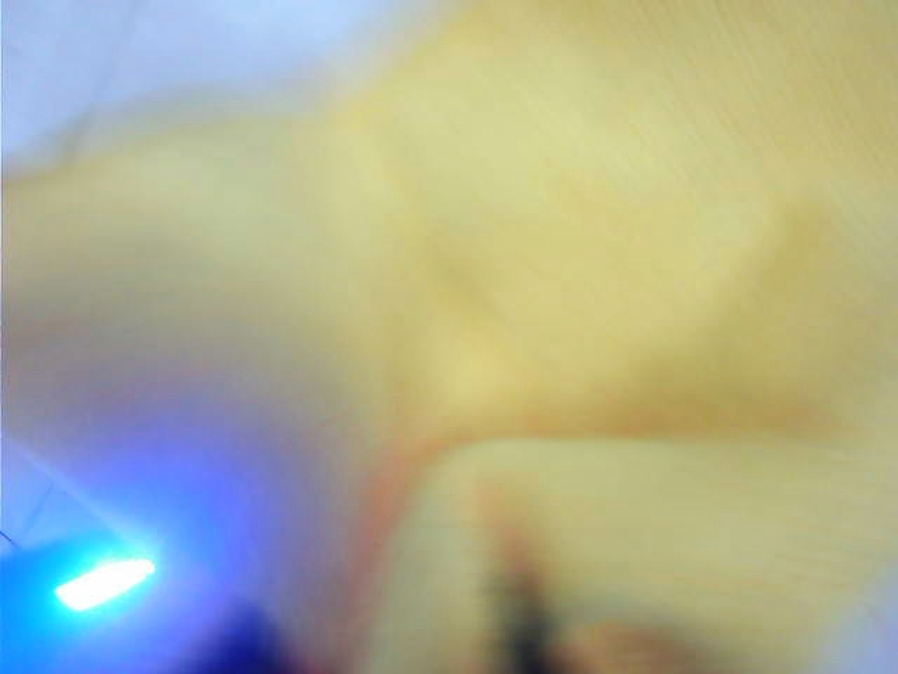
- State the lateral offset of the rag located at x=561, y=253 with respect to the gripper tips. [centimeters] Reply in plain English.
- Taken left-right from the claw, the rag located at x=561, y=253 is located 3.1 centimetres right.
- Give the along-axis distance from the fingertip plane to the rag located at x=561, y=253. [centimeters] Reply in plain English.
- The fingertips would come level with the rag located at x=561, y=253 after a forward move of 6.8 centimetres.
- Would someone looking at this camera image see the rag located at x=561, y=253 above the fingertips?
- Yes.
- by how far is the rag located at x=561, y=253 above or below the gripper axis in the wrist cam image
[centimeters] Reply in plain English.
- The gripper's vertical error to the rag located at x=561, y=253, expressed in its own frame, is 2.3 centimetres up.
